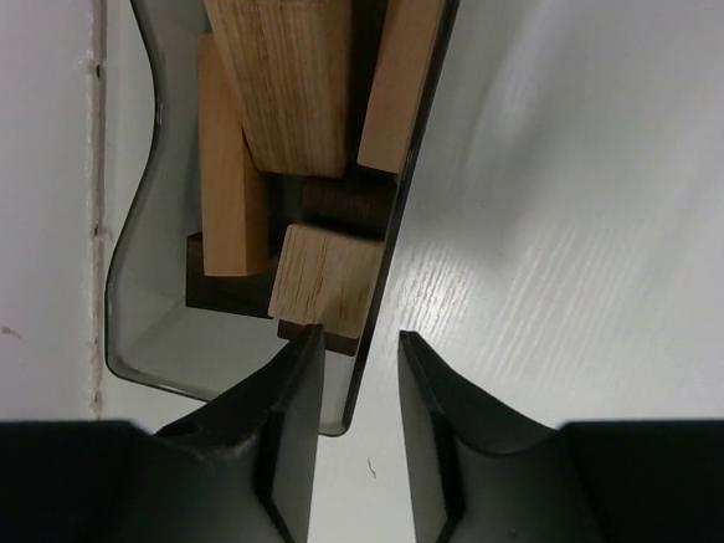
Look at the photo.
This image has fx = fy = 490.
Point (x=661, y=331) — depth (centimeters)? 18.7 centimeters
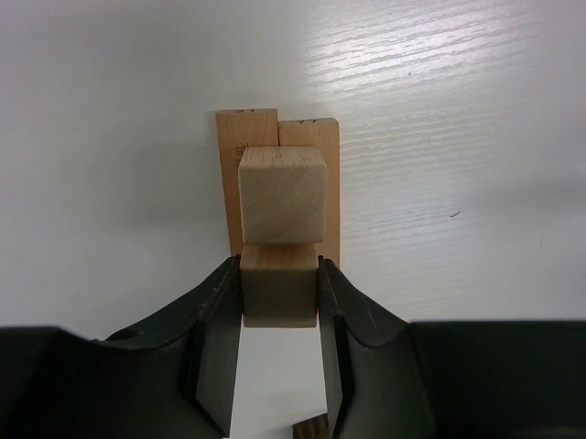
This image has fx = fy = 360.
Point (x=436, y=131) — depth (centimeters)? 16.1 centimeters
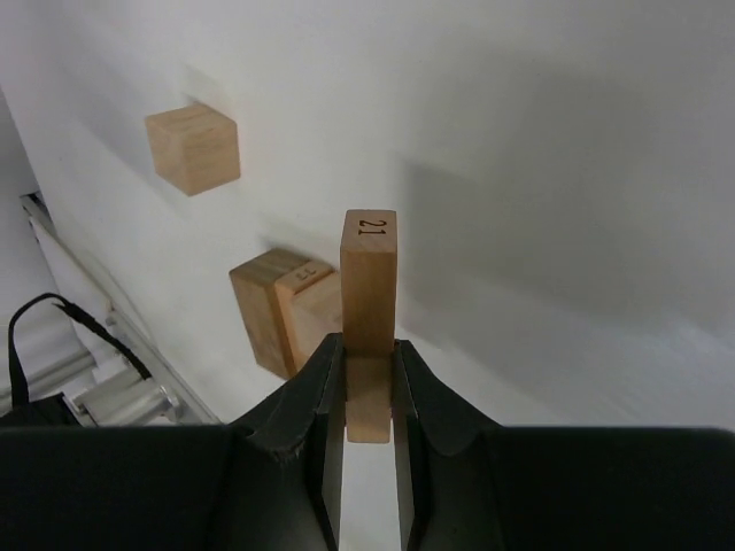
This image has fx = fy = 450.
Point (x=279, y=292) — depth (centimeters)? 20.5 centimeters
